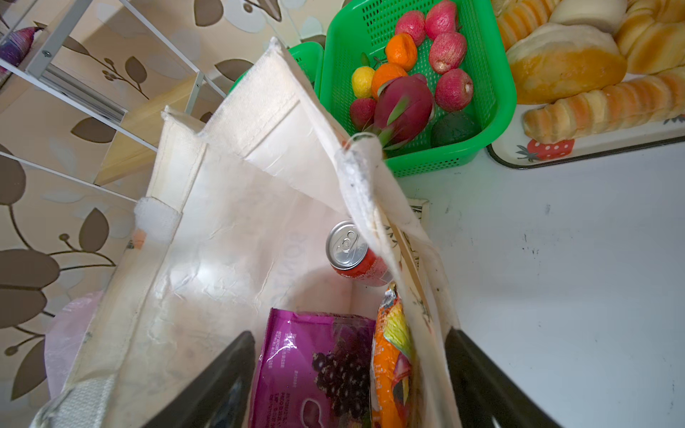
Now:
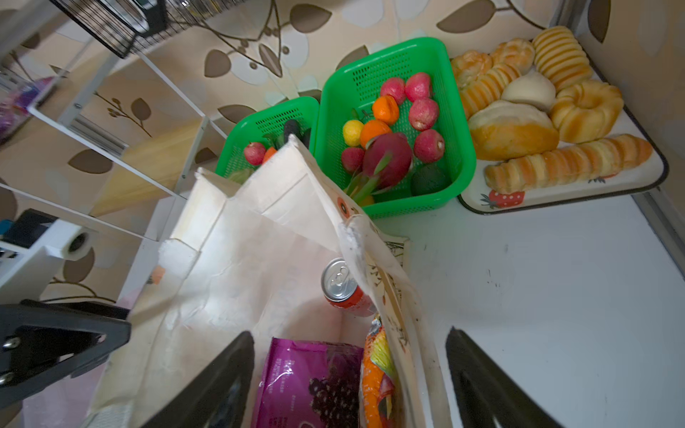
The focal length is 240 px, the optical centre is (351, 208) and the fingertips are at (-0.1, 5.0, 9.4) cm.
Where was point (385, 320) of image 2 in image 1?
[404, 289]
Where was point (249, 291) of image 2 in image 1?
[246, 258]
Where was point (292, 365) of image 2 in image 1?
[293, 339]
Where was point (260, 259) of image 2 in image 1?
[257, 223]
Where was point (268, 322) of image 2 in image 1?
[270, 292]
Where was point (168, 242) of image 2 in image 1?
[144, 201]
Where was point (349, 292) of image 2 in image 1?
[358, 259]
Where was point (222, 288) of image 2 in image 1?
[214, 254]
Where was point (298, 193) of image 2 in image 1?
[290, 130]
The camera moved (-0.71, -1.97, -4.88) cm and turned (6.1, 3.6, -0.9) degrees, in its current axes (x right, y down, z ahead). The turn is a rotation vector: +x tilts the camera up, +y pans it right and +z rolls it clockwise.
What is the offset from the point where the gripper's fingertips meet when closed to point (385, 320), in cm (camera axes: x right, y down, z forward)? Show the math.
In image 1: (404, 289)
Lens distortion: small
With the camera's turn undone = (404, 289) rotated by (-6.1, -3.6, 0.9) degrees = (389, 318)
Disparity in x = 389 - 385 = 4 px, too small to triangulate
Depth ≈ 13.7 cm
Right of the camera ≈ 1.9 cm
Down from the camera ≈ 6.0 cm
Offset = (right, down, depth) - fingertips = (1.9, 6.0, 13.7) - (-0.1, 5.0, 9.4) = (2.0, 1.0, 4.3) cm
Between the fingers? no
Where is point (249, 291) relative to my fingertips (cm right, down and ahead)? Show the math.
In image 1: (246, 258)
Lens distortion: small
With the camera's turn undone = (246, 258) rotated by (-6.1, -3.6, 0.9) degrees = (223, 285)
Disparity in x = 223 - 249 = -26 px
Pixels from centre = 223 - 351 = -128 px
Depth = (focal length * move right - pixels from centre * move ahead) / disparity = (240 * (-0.71) - (-128) * (-4.88)) / (-26) = (-170.4 - 624.64) / (-26) = -795.04 / (-26) = 30.6 cm
Right of the camera ≈ -13.0 cm
Down from the camera ≈ 10.0 cm
Offset = (right, down, depth) - fingertips = (-13.0, 10.0, 30.6) - (-0.1, 5.0, 9.4) = (-12.9, 5.0, 21.2) cm
Between the fingers? no
